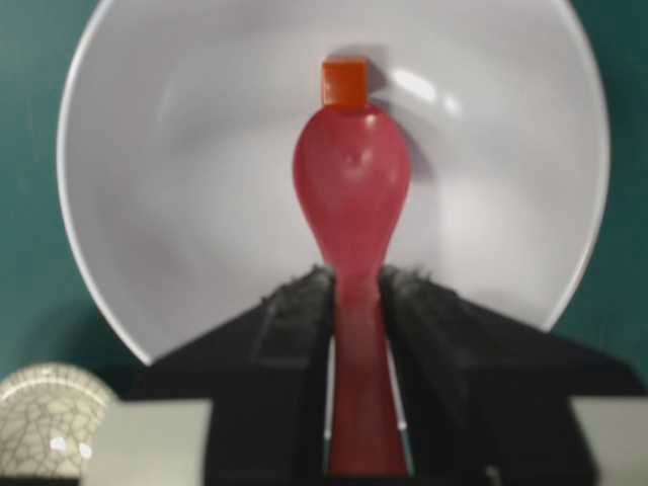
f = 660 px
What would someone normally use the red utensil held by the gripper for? Scooping, stirring or eating food
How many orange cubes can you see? There is one orange cube.
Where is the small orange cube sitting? In the white bowl
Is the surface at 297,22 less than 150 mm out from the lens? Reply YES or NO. NO
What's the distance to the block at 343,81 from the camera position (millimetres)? 210
